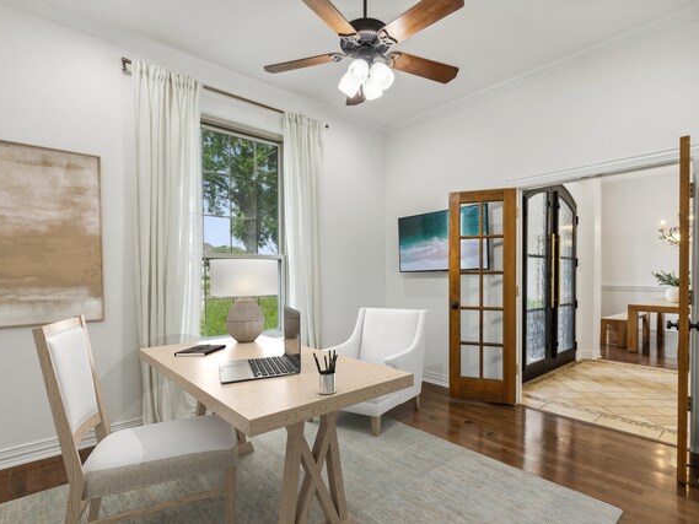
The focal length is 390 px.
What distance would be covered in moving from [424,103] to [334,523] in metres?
3.78

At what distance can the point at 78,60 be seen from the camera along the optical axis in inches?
106

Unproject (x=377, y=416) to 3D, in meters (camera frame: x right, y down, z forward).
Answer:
(0.21, 1.15, 2.87)

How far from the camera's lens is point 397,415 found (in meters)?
3.29

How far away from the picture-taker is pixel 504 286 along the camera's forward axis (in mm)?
3611

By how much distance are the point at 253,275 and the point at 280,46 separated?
185 centimetres

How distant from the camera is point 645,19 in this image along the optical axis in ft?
8.97

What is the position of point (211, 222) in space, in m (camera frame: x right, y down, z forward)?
(-1.24, -0.35, 3.47)

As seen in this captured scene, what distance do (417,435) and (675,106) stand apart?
2966mm

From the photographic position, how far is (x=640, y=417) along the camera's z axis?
3.24m

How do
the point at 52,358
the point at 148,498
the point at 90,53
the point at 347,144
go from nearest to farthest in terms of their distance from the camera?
1. the point at 52,358
2. the point at 148,498
3. the point at 90,53
4. the point at 347,144

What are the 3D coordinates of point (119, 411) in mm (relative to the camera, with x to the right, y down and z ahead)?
(-1691, 1103, 2838)

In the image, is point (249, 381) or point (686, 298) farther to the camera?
point (686, 298)

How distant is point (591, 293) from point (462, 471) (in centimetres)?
428

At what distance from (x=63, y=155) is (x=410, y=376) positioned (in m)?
2.70

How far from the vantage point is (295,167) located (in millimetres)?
3795

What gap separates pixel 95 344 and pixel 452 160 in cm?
363

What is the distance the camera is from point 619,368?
490 cm

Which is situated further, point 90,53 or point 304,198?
point 304,198

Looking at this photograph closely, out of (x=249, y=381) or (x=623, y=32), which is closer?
(x=249, y=381)

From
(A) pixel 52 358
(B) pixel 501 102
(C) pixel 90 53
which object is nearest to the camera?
(A) pixel 52 358

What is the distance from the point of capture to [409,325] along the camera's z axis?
3.36 meters

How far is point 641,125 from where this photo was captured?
9.38ft
